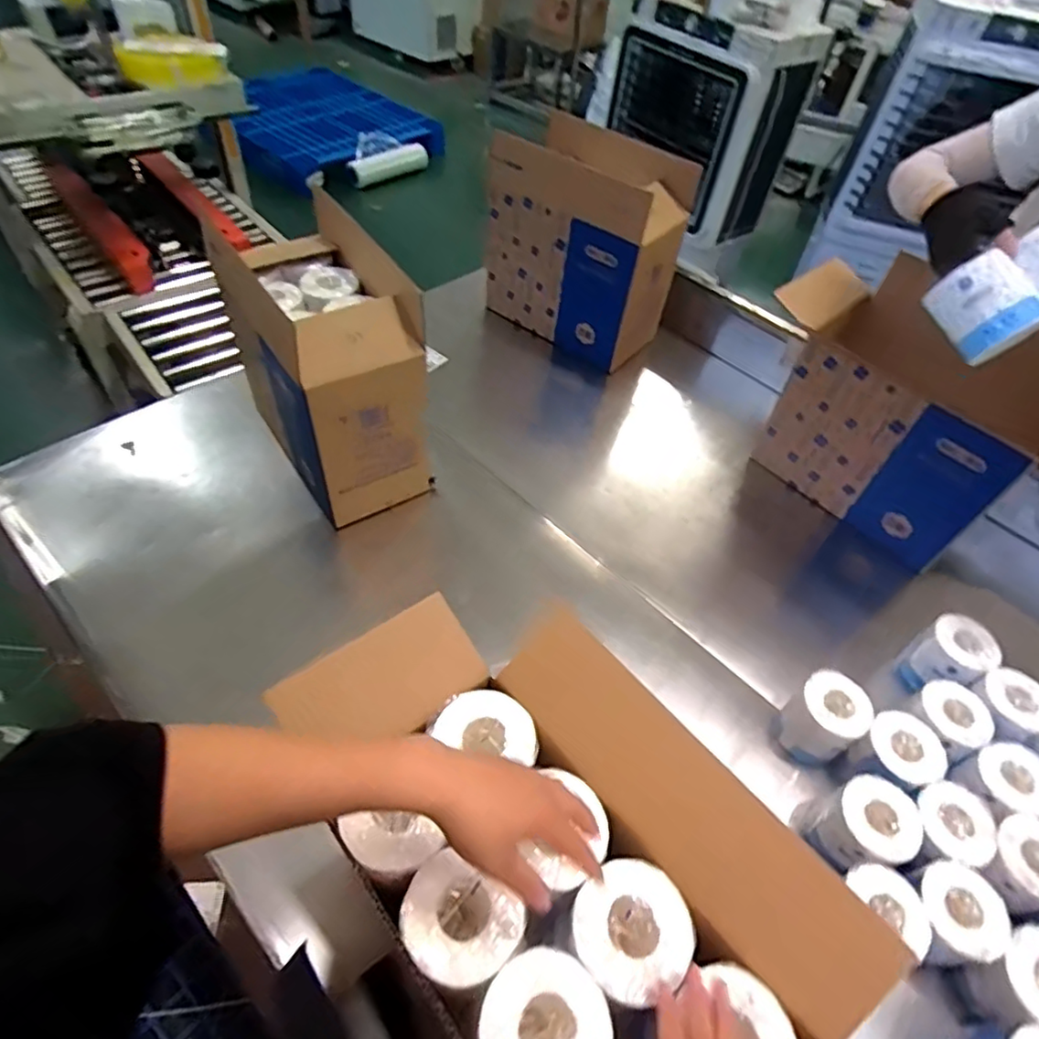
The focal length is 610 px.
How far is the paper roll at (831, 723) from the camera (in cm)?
91.5
